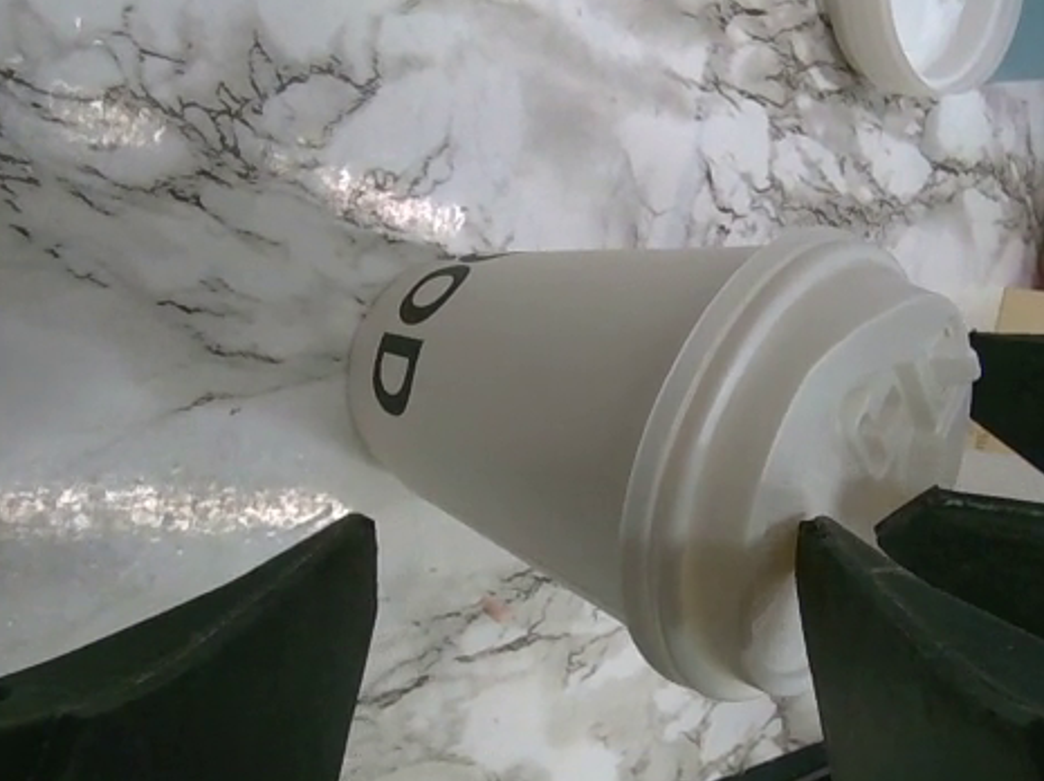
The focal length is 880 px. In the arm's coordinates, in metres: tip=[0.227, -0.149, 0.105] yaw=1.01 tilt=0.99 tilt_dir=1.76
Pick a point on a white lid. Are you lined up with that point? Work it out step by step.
White lid: at (923, 37)
Going straight down, the gripper lands at: (585, 534)
Error right in the image ~ 0.256 m
Error up in the image ~ 0.112 m
Image right, in the arm's axes = (cos(yaw), sin(yaw)) = (cos(1.01), sin(1.01)) = (0.532, 0.847)
Image up, in the arm's axes = (-sin(yaw), cos(yaw)) = (-0.847, 0.532)
Move = error right * image right + error up * image up = 0.256 * (0.532, 0.847) + 0.112 * (-0.847, 0.532) = (0.041, 0.276) m
New position = tip + move = (0.227, -0.149) + (0.041, 0.276) = (0.268, 0.127) m
Length of the move = sqrt(0.041**2 + 0.276**2) = 0.279 m
Lined up (within 0.02 m)? 0.279 >= 0.02, so no
